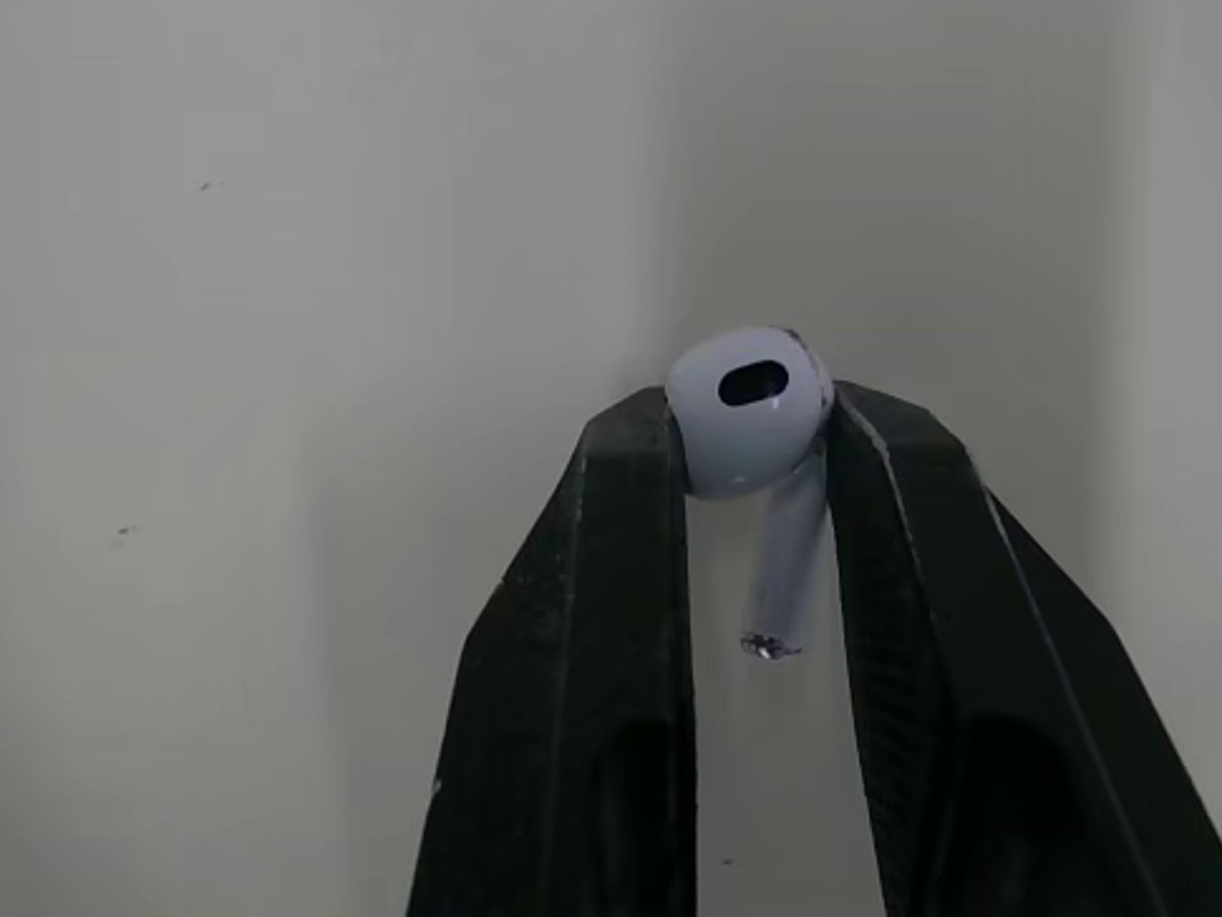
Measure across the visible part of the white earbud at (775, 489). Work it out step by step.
Physical size ≈ 2.9 cm
Endpoints: (734, 331), (806, 609)
Apparent size = √((806 - 734)² + (609 - 331)²) = 287 px
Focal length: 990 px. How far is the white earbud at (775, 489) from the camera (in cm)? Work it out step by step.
Distance from the camera = focal length · physical size / apparent size = 990 · 2.9 / 287 = 10.0 cm
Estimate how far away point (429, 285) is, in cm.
10.1
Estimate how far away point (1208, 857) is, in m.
0.06
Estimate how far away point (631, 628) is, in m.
0.07
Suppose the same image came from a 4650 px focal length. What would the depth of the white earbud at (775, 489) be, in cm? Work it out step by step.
Distance from the camera = focal length · physical size / apparent size = 4650 · 2.9 / 287 = 47.0 cm
